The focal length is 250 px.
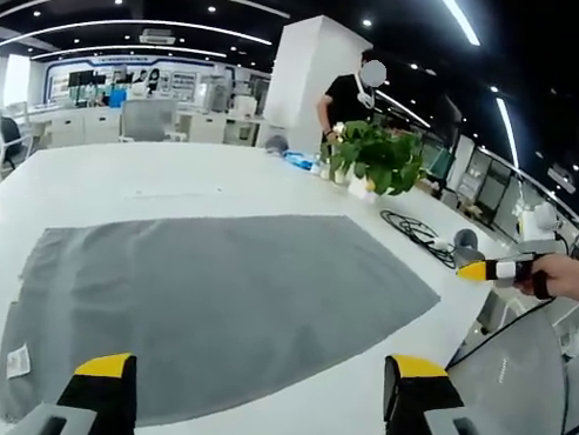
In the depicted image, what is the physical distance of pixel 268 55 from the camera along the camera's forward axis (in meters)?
5.619

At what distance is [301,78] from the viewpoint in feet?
10.373

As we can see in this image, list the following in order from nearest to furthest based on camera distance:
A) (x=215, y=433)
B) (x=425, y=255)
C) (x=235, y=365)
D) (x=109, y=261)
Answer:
(x=215, y=433)
(x=235, y=365)
(x=109, y=261)
(x=425, y=255)

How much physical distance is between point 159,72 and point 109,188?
6503mm

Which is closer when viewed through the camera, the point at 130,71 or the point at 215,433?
the point at 215,433

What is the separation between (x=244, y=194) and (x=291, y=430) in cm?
55.3

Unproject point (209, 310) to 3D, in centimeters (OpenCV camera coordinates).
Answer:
(-9.5, 11.0, 27.1)

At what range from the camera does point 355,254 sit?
503 millimetres

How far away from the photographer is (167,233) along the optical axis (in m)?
0.391

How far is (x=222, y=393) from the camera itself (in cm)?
18.2

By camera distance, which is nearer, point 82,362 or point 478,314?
point 82,362

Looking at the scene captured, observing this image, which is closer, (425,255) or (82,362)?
(82,362)

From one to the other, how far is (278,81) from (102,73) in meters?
4.419

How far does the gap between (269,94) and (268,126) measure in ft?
2.453

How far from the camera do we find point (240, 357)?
0.737 ft

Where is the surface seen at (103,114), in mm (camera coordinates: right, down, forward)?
(-1923, -1176, 1940)

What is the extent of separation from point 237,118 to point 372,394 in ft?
10.257

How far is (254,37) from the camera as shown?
453.8 centimetres

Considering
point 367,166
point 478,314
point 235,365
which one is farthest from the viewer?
point 367,166

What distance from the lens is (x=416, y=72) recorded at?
11.758 ft

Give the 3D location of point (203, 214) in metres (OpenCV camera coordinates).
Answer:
(-0.173, -0.008, 0.485)

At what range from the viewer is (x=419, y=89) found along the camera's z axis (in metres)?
4.203

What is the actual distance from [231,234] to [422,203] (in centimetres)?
120.1
